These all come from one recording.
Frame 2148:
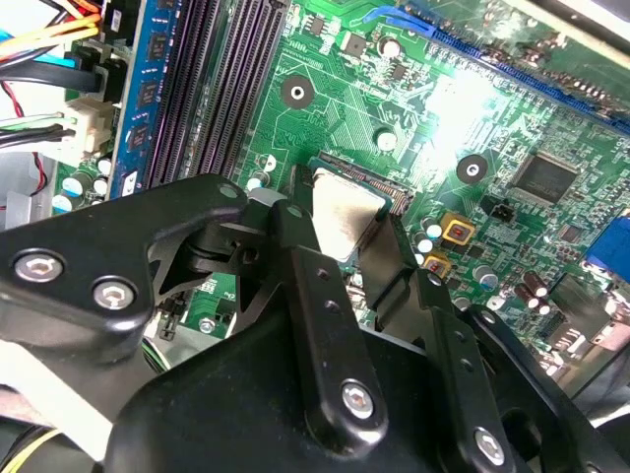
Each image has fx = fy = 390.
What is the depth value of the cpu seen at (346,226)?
15.9 cm.
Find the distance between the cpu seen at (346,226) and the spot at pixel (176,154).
7.2 cm.
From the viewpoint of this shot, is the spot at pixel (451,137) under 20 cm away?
Yes.
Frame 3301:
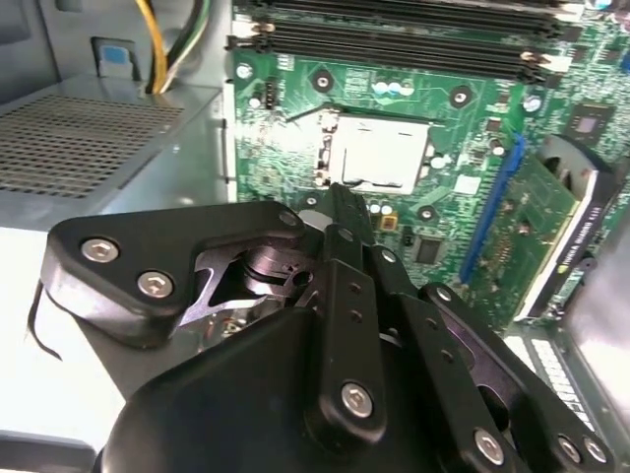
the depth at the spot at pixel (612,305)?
25.5 cm.
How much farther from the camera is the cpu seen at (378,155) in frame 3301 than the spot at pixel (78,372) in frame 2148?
16.6 cm.
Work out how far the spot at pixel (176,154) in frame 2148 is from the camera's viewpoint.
15.1 cm.
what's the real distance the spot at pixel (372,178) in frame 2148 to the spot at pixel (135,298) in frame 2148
11.1 cm.
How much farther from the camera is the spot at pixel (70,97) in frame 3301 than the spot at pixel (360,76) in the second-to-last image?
5.5 cm.
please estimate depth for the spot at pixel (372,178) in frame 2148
15.7 cm.
